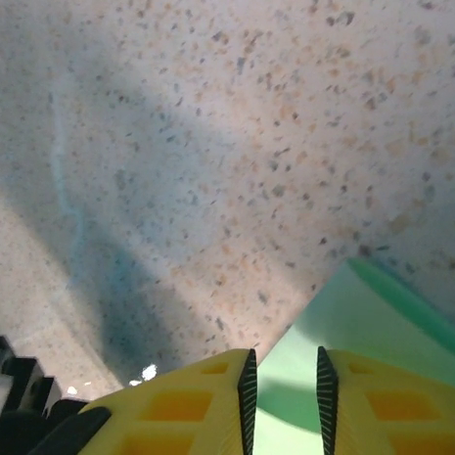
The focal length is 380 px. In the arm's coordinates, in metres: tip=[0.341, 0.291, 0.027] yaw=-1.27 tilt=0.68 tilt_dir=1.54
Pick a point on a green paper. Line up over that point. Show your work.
Green paper: at (365, 313)
Going straight down, the gripper lands at: (327, 334)
Offset right in the picture ≈ 0.011 m
Offset up in the picture ≈ 0.010 m
Picture right, in the arm's axes = (cos(yaw), sin(yaw)) = (cos(-1.27), sin(-1.27)) = (0.296, -0.955)
Picture up, in the arm's axes = (-sin(yaw), cos(yaw)) = (0.955, 0.296)
Move = offset right × picture right + offset up × picture up = 0.011 × (0.296, -0.955) + 0.010 × (0.955, 0.296) = (0.013, -0.008) m
New position = tip + move = (0.341, 0.291) + (0.013, -0.008) = (0.354, 0.283) m
Distance to move = √(0.013² + (-0.008)²) = 0.015 m
Lined up to begin with (within 0.02 m)? 0.015 < 0.02, so yes
